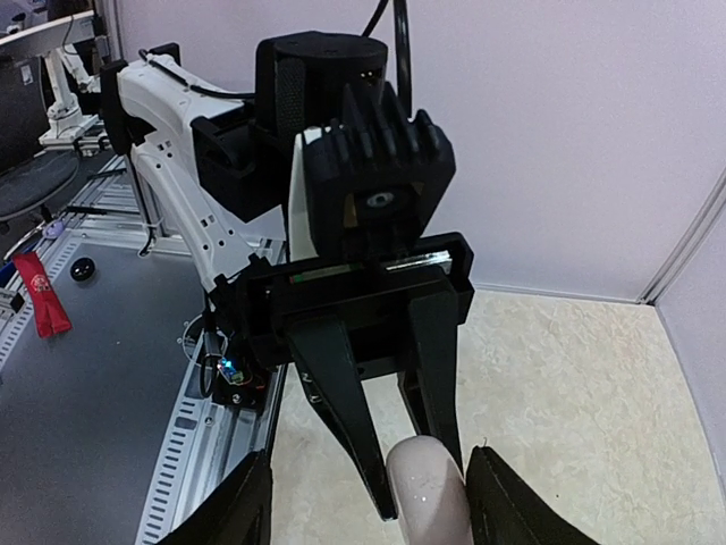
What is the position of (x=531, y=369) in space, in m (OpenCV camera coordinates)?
(0.251, 0.148, 0.533)

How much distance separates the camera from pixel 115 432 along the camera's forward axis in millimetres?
398

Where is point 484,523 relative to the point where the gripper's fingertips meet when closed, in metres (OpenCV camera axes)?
(0.028, 0.009, -0.015)

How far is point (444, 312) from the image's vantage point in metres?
0.14

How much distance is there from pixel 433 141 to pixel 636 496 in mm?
588

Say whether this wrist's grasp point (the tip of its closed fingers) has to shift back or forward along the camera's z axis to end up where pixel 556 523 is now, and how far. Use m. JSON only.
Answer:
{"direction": "back", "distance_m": 0.038}

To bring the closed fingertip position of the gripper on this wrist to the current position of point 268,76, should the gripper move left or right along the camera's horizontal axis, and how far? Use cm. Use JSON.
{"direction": "left", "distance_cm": 5.3}

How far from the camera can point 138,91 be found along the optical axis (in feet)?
0.99

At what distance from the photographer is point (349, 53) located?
0.16 metres

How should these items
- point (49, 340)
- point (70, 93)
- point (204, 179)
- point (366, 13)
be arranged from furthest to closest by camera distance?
point (70, 93) → point (49, 340) → point (366, 13) → point (204, 179)

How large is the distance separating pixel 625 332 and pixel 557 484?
34.2cm

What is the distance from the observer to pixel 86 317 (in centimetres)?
51.0

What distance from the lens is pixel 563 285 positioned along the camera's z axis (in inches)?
27.38

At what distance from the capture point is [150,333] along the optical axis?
511mm

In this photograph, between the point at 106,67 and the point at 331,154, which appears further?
the point at 106,67

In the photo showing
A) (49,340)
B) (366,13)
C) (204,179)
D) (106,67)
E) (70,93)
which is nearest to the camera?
(204,179)

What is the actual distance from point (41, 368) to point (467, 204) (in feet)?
2.35

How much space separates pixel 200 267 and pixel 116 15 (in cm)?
38.5

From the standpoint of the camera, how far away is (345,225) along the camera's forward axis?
4.02 inches

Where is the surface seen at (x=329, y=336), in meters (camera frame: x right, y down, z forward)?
(-0.012, 0.023, 0.134)

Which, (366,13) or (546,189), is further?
(546,189)

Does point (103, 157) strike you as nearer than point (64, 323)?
No

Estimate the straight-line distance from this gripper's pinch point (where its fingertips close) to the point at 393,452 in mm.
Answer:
20

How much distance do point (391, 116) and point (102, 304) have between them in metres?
0.63

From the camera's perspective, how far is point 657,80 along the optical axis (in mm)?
398

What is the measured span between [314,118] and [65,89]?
3.768 feet

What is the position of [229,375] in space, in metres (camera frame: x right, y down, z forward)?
(-0.157, 0.121, 0.421)
